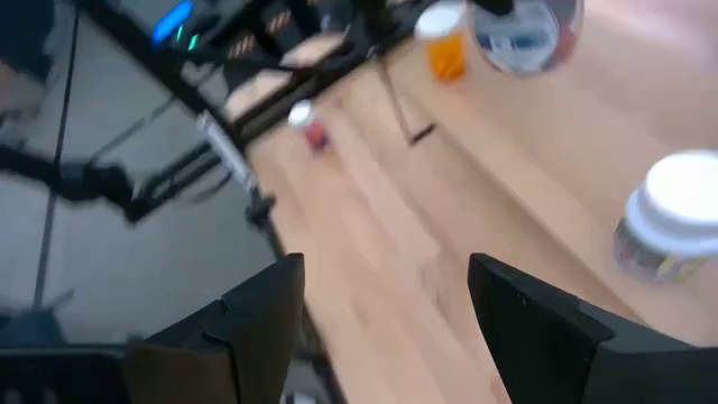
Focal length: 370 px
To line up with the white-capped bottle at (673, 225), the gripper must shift right.
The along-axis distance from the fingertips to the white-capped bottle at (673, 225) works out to 74 millimeters.
